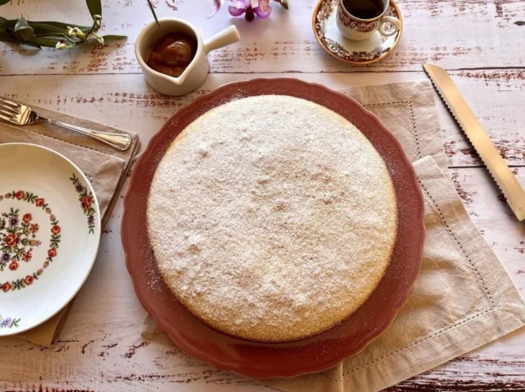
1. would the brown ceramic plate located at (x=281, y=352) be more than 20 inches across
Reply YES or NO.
NO
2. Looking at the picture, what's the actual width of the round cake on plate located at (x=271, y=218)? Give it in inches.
Approximately 9.8 inches.
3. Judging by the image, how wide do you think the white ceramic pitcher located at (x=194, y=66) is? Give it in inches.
I'd put it at 3.4 inches.
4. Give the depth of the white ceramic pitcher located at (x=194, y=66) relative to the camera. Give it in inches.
That's 30.2 inches.
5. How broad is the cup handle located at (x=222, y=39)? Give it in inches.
About 0.7 inches, judging by the image.
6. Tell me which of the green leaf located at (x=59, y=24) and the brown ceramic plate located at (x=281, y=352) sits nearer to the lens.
That's the brown ceramic plate.
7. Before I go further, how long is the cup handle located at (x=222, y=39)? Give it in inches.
Roughly 1.7 inches at its longest.
